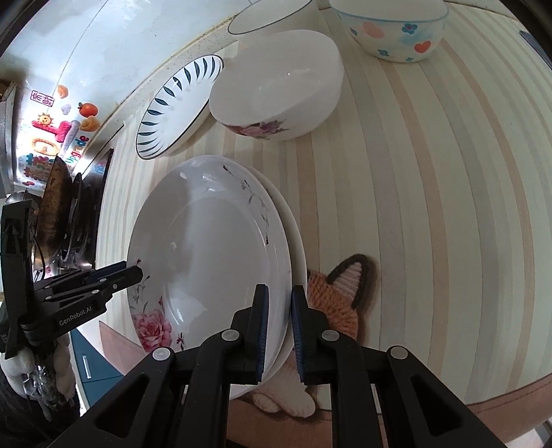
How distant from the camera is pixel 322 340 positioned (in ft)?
0.231

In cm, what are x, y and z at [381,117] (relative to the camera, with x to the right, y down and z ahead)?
(8.6, -9.0, 15.7)

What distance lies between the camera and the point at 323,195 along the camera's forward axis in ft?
0.553

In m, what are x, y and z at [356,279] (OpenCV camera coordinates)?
(0.056, 0.038, 0.146)

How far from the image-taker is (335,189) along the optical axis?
0.542ft

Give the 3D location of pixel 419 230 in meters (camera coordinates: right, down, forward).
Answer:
(0.099, 0.003, 0.132)

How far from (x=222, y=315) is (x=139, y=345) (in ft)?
0.700

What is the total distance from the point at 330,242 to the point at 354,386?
0.385 feet

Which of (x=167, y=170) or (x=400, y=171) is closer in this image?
(x=400, y=171)

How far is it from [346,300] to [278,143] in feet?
0.474

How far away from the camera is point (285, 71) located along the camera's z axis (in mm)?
197

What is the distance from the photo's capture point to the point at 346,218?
0.516 ft

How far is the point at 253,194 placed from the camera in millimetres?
149

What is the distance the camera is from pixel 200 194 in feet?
0.618

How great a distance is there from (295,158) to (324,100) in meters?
0.062

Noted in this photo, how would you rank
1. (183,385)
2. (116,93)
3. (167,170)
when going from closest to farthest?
(183,385) < (167,170) < (116,93)

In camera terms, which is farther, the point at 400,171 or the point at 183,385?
the point at 400,171

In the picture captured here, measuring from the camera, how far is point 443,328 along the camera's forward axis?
0.361 feet

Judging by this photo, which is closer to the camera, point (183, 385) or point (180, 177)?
point (183, 385)

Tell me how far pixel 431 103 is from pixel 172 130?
0.322 m

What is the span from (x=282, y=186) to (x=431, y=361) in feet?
0.596

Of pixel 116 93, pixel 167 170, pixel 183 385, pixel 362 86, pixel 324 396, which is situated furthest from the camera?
pixel 116 93

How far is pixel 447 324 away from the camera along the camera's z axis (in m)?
0.109
